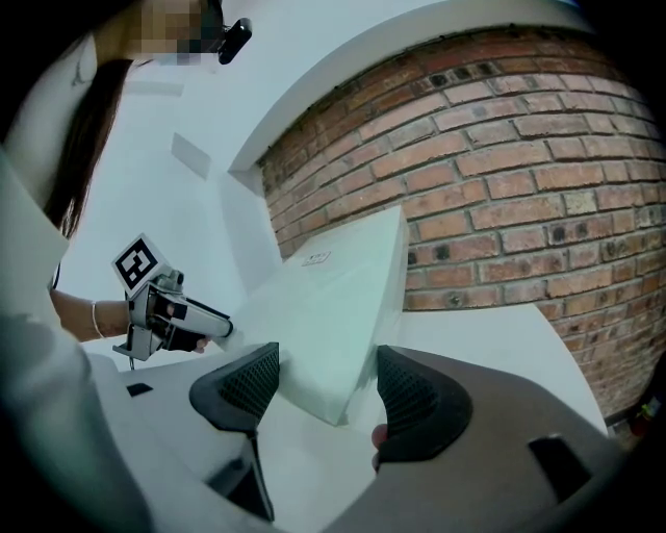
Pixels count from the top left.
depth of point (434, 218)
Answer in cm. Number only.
30.8
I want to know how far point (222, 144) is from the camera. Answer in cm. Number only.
44.2
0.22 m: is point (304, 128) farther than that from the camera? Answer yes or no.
yes
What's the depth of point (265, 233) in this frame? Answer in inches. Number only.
24.9
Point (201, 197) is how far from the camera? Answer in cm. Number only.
53.2
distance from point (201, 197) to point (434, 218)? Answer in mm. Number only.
847
